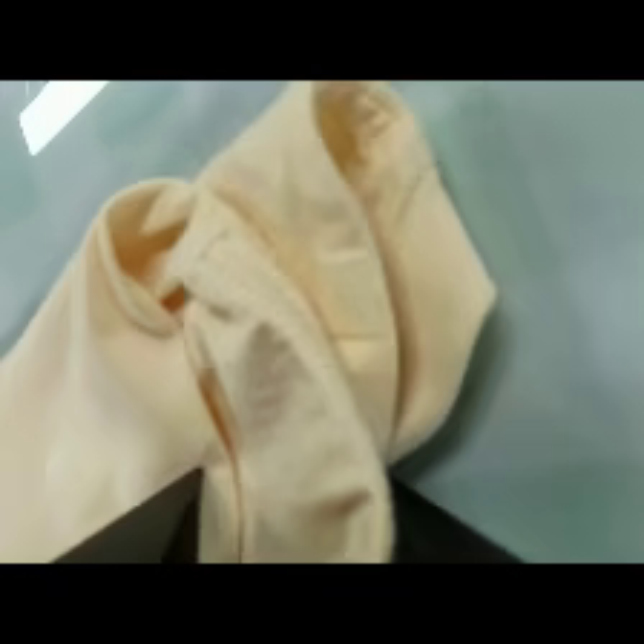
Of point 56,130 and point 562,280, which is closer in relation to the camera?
point 562,280

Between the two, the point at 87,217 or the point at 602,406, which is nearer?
the point at 602,406

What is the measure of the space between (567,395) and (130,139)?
140 mm

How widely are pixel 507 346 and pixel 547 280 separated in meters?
0.016

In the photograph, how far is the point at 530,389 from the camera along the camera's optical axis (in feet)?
0.466

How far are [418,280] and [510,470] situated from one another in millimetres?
49

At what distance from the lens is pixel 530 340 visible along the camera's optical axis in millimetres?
139

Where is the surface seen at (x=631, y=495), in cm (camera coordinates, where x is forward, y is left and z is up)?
(13.6, -7.2, -2.8)

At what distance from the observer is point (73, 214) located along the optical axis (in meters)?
0.220

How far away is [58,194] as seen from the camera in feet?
0.729

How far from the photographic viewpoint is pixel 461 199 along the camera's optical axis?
0.138m

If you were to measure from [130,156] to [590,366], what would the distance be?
140 mm

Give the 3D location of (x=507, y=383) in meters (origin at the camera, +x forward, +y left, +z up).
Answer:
(0.143, -0.049, -0.006)

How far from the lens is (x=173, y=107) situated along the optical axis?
18.3cm

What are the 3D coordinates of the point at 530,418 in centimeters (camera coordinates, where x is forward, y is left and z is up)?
(14.4, -5.5, -1.3)

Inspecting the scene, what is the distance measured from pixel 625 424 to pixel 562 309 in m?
0.026

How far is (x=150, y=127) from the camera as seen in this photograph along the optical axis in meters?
0.190

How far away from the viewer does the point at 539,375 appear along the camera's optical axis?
14.0 cm

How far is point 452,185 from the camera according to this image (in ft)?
0.455
